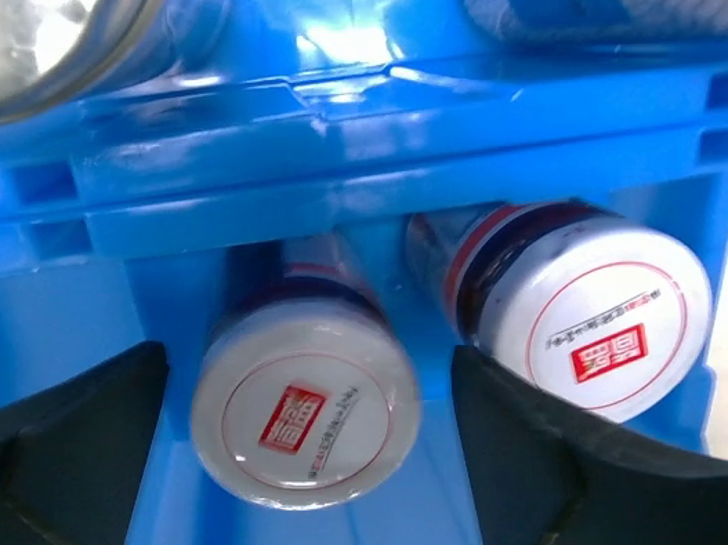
1. If you measured straight from the red-marked silvery lid seen at (304, 407) to the silver-capped container seen at (31, 28) with a ruler, what would you get, in inches? Digits only.
3.8
2. Which one's further back, the silver-capped container seen at (31, 28) or the red-marked silvery lid seen at (304, 407)?
red-marked silvery lid
3. Between the spot at (170, 414) and the spot at (601, 60), which is nearer the lens?
spot at (601, 60)
4. Could you work out the distance between the spot at (71, 512) and the spot at (601, 60), in inches? Digits only.
5.9
5. The spot at (71, 512) — depth, in inches? Digits only.
3.6
